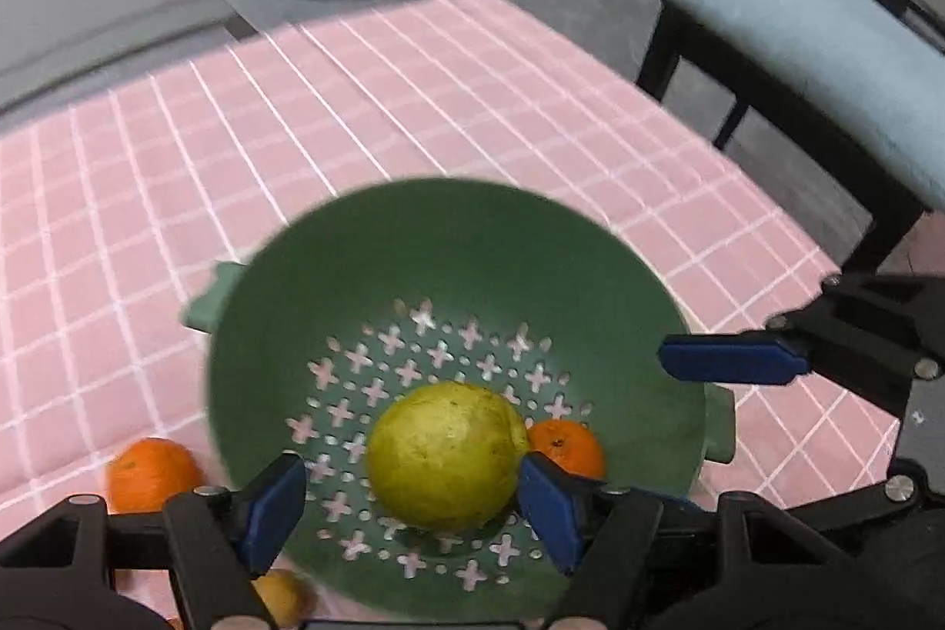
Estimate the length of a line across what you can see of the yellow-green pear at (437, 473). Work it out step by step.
Actual size: about 6.1 cm
Edge pixels: (419, 529), (467, 383)
Size in pixels = sqrt((467 - 419)^2 + (529 - 383)^2) = 154 px
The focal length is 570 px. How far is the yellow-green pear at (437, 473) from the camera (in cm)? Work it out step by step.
Distance from the camera = focal length * actual size / size in pixels = 570 * 6.1 / 154 = 22.6 cm
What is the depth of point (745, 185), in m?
0.416
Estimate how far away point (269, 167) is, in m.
0.379
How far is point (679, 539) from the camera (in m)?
0.087
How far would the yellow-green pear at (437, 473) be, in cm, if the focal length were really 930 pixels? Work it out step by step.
Distance from the camera = focal length * actual size / size in pixels = 930 * 6.1 / 154 = 36.8 cm
